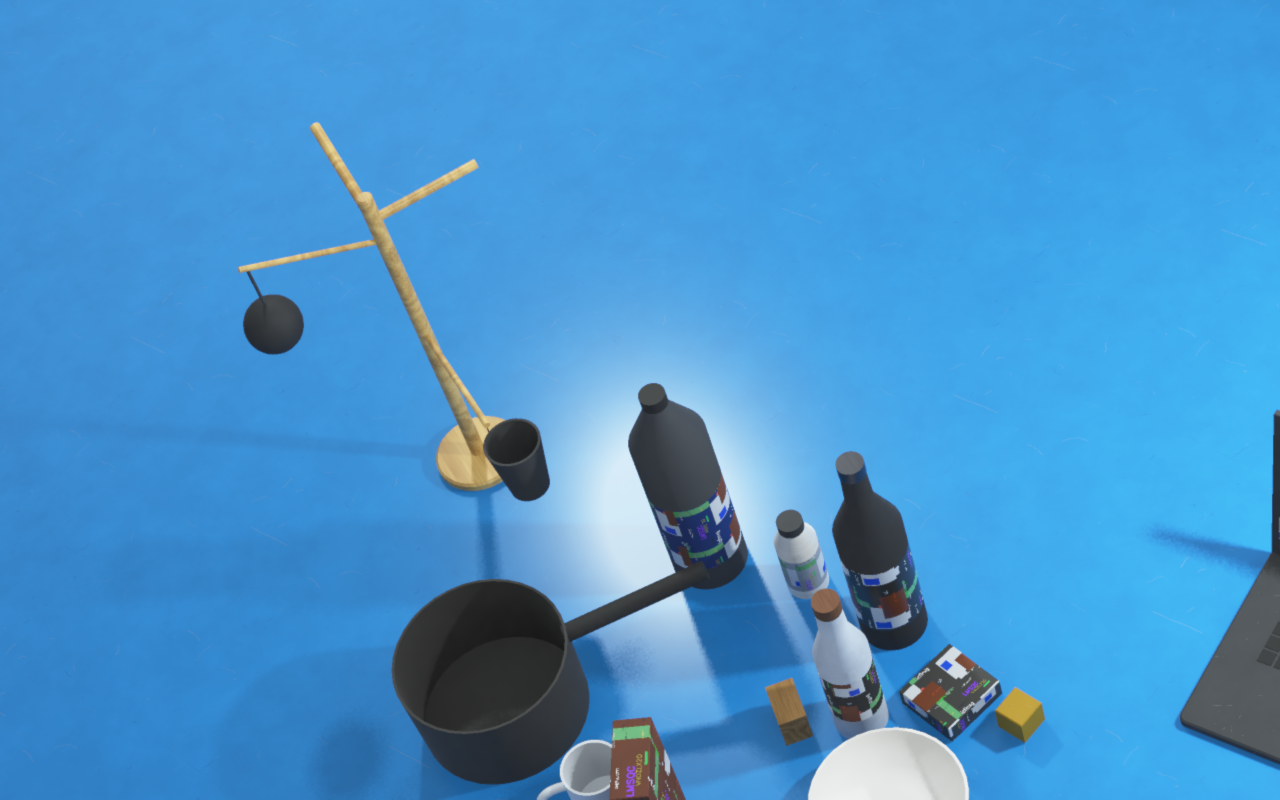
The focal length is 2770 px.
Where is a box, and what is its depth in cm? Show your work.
Location: (950, 692)
Endpoints: (923, 719), (978, 665)
Apparent size = √((978 - 923)² + (719 - 665)²) = 77 px
True size ≈ 8.5 cm
Distance from the camera = focal length · true size / apparent size = 2770 · 8.5 / 77 = 305.8 cm
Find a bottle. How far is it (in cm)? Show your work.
Location: (877, 561)
Endpoints: (840, 560), (907, 540)
Apparent size = √((907 - 840)² + (560 - 540)²) = 70 px
True size ≈ 7.4 cm
Distance from the camera = focal length · true size / apparent size = 2770 · 7.4 / 70 = 292.8 cm
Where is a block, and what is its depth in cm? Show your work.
Location: (789, 711)
Endpoints: (778, 683), (799, 740)
Apparent size = √((799 - 778)² + (740 - 683)²) = 61 px
True size ≈ 6.6 cm
Distance from the camera = focal length · true size / apparent size = 2770 · 6.6 / 61 = 299.7 cm
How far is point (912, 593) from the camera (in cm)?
300.5
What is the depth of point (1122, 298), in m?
3.291
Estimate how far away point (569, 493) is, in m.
3.299
